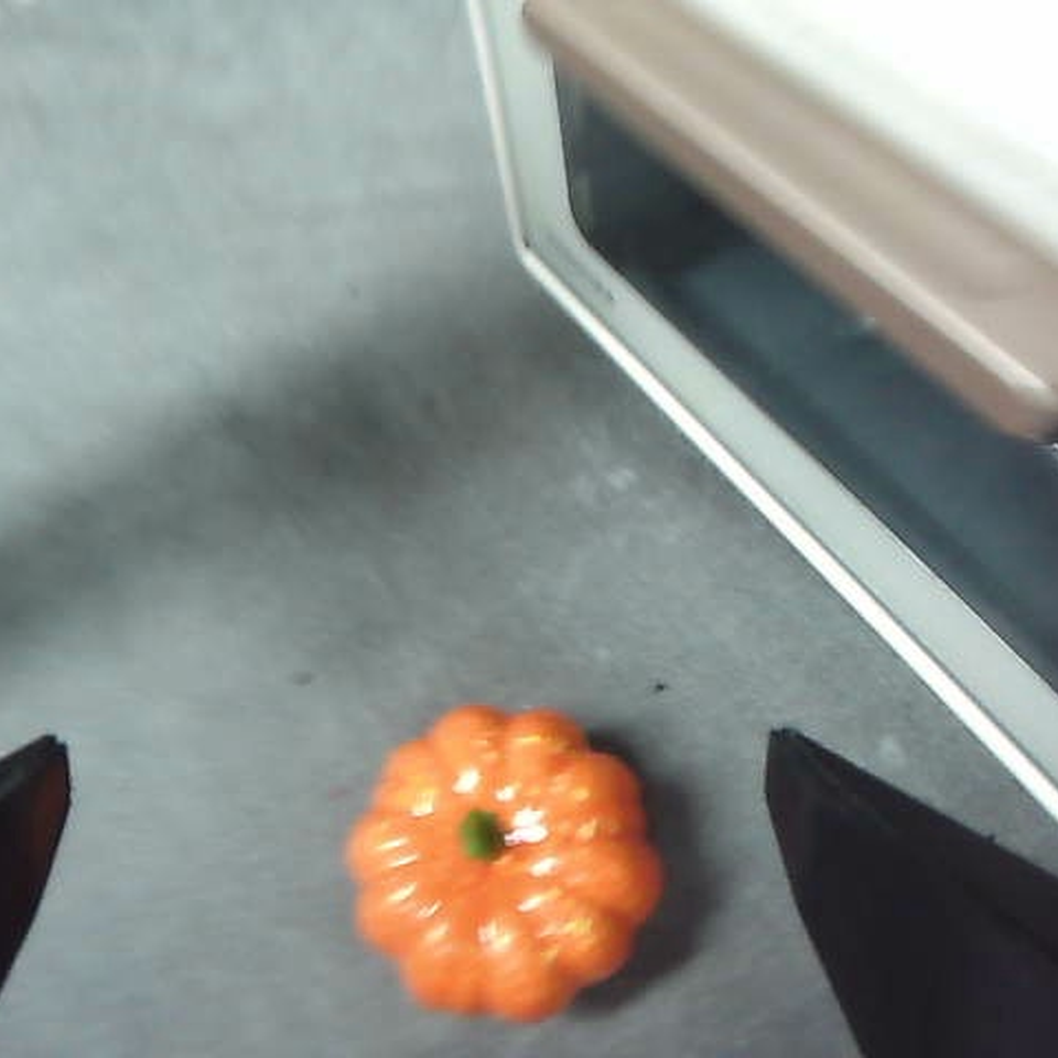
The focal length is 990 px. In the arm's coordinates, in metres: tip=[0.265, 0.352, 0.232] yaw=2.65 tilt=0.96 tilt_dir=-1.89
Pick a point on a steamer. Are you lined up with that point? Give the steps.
Steamer: pixel (752, 463)
Going straight down, the gripper lands at: (561, 967)
Offset right in the picture ≈ 0.070 m
Offset up in the picture ≈ 0.144 m
Picture right, in the arm's axes = (cos(yaw), sin(yaw)) = (cos(2.65), sin(2.65)) = (-0.882, 0.472)
Picture up, in the arm's axes = (-sin(yaw), cos(yaw)) = (-0.472, -0.882)
Move = offset right · picture right + offset up · picture up = 0.070 · (-0.882, 0.472) + 0.144 · (-0.472, -0.882) = (-0.130, -0.094) m
Goal = tip + move = (0.265, 0.352) + (-0.130, -0.094) = (0.135, 0.258) m
Distance to move = √((-0.130)² + (-0.094)²) = 0.160 m
Lined up (within 0.02 m)? 0.160 ≥ 0.02, so no
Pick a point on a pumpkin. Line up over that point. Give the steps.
Pumpkin: pixel (503, 889)
Going straight down, the gripper lands at: (561, 967)
Offset right in the picture ≈ -0.013 m
Offset up in the picture ≈ 0.018 m
Picture right, in the arm's axes = (cos(yaw), sin(yaw)) = (cos(2.65), sin(2.65)) = (-0.882, 0.472)
Picture up, in the arm's axes = (-sin(yaw), cos(yaw)) = (-0.472, -0.882)
Move = offset right · picture right + offset up · picture up = -0.013 · (-0.882, 0.472) + 0.018 · (-0.472, -0.882) = (0.003, -0.022) m
Goal = tip + move = (0.265, 0.352) + (0.003, -0.022) = (0.268, 0.330) m
Distance to move = √(0.003² + (-0.022)²) = 0.022 m
Lined up to begin with (within 0.02 m)? 0.022 ≥ 0.02, so no
